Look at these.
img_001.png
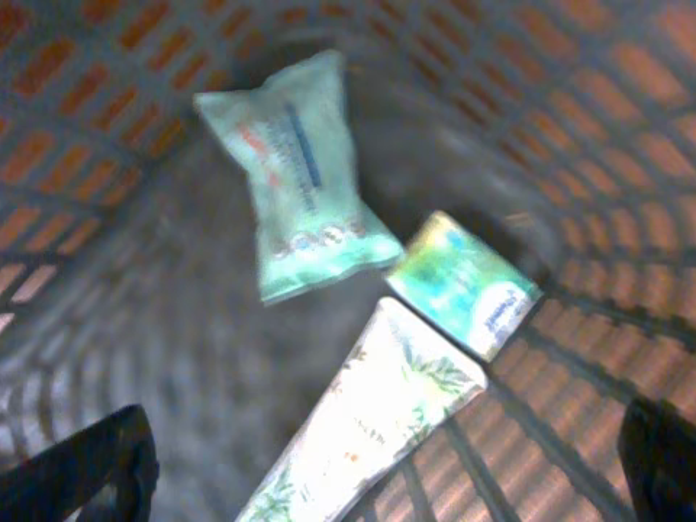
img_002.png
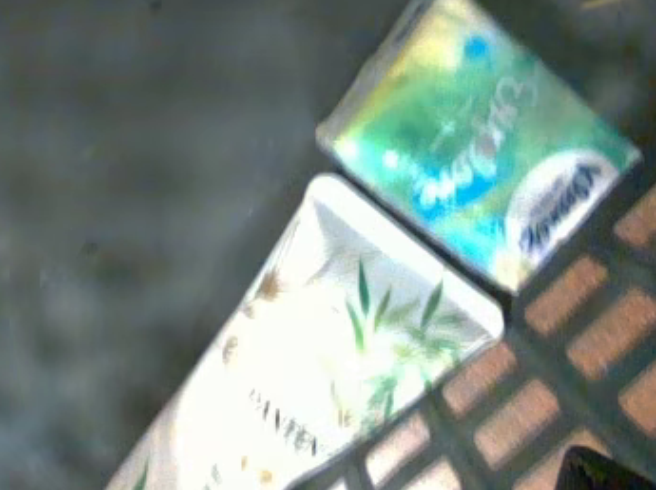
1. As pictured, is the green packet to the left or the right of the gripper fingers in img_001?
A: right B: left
A
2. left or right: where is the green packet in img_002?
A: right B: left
A
